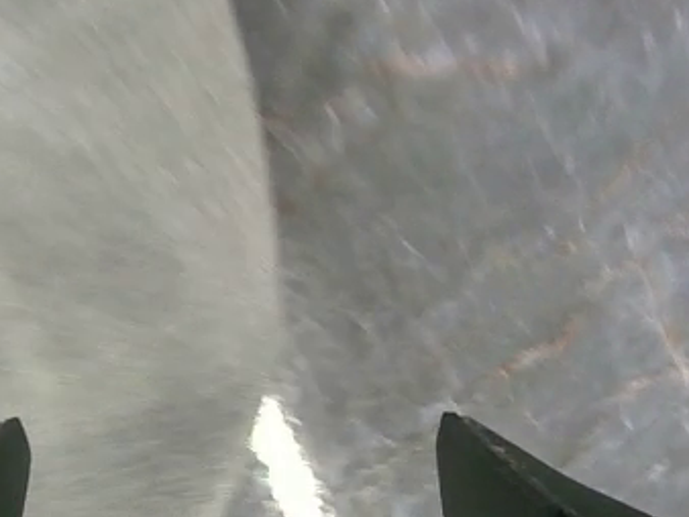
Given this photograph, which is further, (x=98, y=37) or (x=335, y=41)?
(x=335, y=41)

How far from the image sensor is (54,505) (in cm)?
18.1

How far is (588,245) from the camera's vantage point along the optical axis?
9.55 inches

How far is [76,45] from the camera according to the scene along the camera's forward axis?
0.185m

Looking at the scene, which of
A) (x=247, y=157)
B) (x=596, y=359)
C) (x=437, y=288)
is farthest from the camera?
(x=596, y=359)

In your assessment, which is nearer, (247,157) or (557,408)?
(247,157)

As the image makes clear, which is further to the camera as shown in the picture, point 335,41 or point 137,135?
point 335,41

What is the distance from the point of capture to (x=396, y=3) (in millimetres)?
218

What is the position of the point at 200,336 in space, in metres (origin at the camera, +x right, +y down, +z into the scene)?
(-0.036, 0.020, 0.196)

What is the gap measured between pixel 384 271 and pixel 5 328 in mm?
98

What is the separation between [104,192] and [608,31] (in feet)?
0.495

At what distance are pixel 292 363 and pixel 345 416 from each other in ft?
0.069

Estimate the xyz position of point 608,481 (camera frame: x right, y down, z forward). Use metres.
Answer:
(0.079, 0.068, 0.247)

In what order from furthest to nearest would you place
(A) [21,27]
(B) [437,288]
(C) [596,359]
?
(C) [596,359] > (B) [437,288] > (A) [21,27]

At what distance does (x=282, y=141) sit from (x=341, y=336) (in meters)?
0.053

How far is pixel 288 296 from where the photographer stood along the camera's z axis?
0.673 feet

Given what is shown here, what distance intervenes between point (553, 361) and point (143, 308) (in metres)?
0.120

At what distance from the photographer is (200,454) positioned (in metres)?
0.195

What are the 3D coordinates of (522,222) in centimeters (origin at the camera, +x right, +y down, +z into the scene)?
(4.9, -0.9, 23.4)

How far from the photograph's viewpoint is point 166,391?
0.192 m

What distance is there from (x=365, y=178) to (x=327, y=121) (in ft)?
0.059

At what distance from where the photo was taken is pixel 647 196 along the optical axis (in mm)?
251

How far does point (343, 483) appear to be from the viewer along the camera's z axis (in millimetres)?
211
